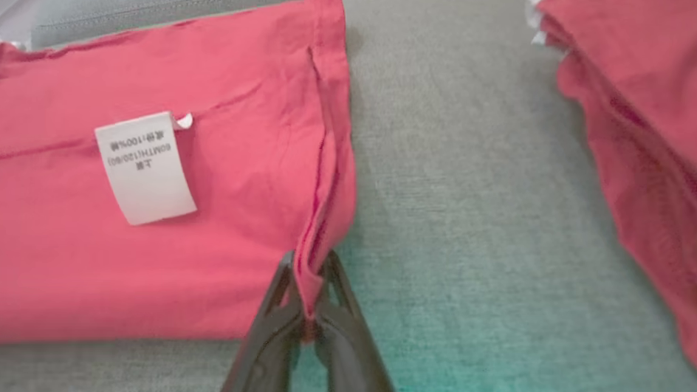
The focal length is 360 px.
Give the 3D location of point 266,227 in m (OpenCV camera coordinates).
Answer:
(-0.025, 0.010, 0.111)

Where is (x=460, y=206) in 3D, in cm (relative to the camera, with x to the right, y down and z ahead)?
(3.8, 0.4, 13.2)

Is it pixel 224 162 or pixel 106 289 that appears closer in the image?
pixel 106 289

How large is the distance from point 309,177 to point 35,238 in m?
0.100

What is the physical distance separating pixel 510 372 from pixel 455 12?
0.213m

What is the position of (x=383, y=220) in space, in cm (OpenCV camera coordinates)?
(1.2, 0.9, 12.8)

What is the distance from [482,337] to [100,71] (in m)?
0.233

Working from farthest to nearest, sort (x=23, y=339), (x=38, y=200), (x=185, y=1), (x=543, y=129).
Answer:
(x=185, y=1)
(x=543, y=129)
(x=38, y=200)
(x=23, y=339)

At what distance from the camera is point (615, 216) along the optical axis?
11.8cm

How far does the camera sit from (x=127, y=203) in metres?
0.113

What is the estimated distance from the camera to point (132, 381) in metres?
0.093

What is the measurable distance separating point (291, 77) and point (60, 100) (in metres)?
0.130

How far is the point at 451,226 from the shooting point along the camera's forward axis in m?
0.126

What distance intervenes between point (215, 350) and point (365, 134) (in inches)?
4.01

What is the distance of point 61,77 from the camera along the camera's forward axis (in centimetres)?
19.8

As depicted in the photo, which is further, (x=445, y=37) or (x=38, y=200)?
(x=445, y=37)

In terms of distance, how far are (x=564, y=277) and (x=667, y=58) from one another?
7.2 cm

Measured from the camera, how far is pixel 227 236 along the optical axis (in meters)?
0.113

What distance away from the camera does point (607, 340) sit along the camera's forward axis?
0.103m

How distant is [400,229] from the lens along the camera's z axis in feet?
0.412

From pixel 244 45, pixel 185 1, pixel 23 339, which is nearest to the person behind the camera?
pixel 23 339

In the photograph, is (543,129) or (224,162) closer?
(224,162)

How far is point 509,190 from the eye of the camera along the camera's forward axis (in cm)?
13.6
